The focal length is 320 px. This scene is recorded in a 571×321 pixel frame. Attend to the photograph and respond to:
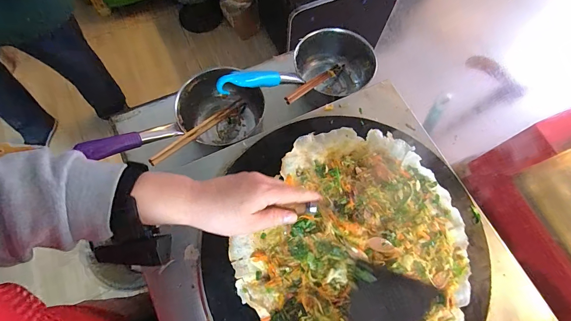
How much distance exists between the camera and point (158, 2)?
1.474m

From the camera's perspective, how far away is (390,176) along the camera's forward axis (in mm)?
462

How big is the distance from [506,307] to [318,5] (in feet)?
3.269

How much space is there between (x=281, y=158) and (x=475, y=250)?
30.2 cm

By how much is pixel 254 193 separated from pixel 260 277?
0.476ft

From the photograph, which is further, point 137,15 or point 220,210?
point 137,15

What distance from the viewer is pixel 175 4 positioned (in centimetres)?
148.5

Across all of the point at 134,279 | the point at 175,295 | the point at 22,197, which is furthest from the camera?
the point at 134,279

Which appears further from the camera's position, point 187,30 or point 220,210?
point 187,30

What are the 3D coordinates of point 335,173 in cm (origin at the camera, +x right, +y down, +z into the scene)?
(7.3, 1.9, 46.1)

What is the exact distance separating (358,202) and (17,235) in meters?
0.376

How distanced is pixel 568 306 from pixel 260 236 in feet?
1.650

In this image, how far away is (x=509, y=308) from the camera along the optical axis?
44.1cm

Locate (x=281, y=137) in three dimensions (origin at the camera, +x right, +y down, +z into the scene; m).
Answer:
(-0.006, -0.035, 0.479)

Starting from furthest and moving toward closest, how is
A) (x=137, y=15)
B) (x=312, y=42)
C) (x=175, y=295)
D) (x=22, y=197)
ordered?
(x=137, y=15), (x=312, y=42), (x=175, y=295), (x=22, y=197)

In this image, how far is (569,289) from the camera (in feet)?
1.650

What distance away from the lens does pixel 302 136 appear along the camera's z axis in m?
0.477

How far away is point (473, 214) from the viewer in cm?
46.0

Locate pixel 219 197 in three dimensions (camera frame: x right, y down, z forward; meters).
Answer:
(-0.068, 0.038, 0.324)

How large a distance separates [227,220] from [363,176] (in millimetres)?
221

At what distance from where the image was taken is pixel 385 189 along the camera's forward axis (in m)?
0.454

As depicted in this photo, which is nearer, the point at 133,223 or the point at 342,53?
the point at 133,223

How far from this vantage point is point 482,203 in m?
0.576
